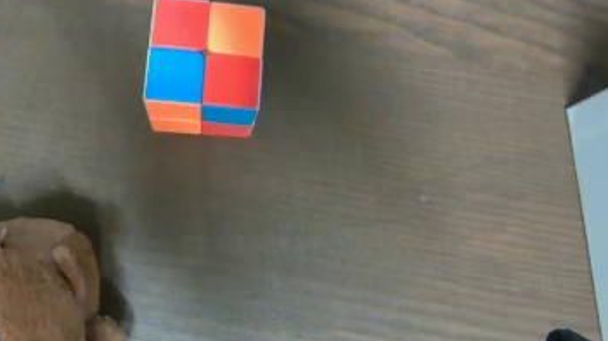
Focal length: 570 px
- depth from camera for the brown furry plush toy
Use mm. Tell me briefly.
- Around 195mm.
- What would you say the width of the cube at pixel 201,83 is (mm)? Tell me briefly.
- Roughly 48mm.
